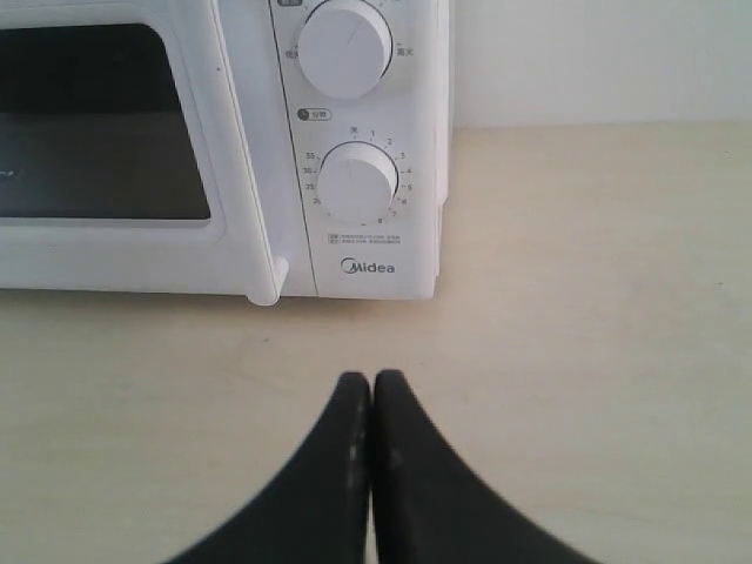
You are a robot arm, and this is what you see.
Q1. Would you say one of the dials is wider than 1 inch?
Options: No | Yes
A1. Yes

